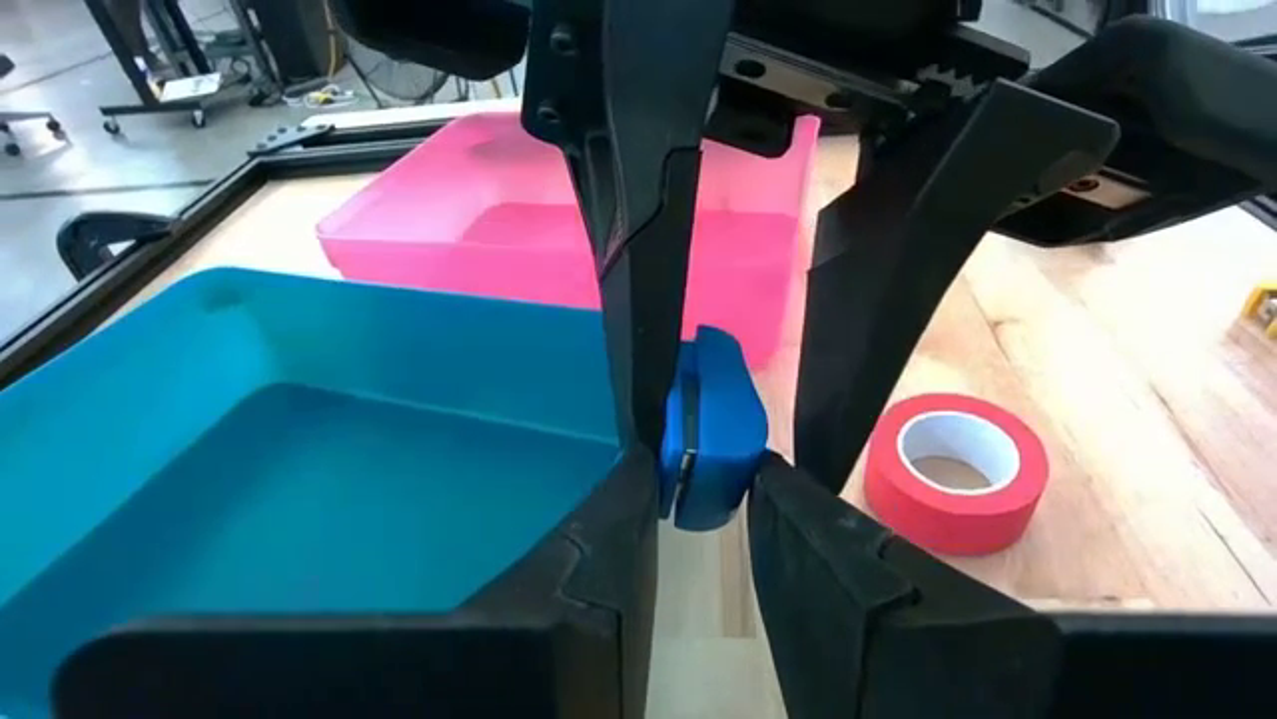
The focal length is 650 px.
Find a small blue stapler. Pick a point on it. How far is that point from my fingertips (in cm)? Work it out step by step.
Where the fingertips would meet: pixel (703, 479), depth ~ 11.0 cm
Small blue stapler: pixel (713, 424), depth ~ 10.3 cm
Forward = object depth - fingertip depth = 10.3 - 11.0 = -0.7 cm
Right of the fingertips ~ 0.1 cm
Down from the fingertips ~ -1.0 cm
Distance = sqrt(forward**2 + right**2 + down**2) = sqrt((-0.7)**2 + 0.1**2 + (-1.0)**2) = 1.2 cm
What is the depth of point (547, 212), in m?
0.481
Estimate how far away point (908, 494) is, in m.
0.231
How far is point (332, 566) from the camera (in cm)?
25.4
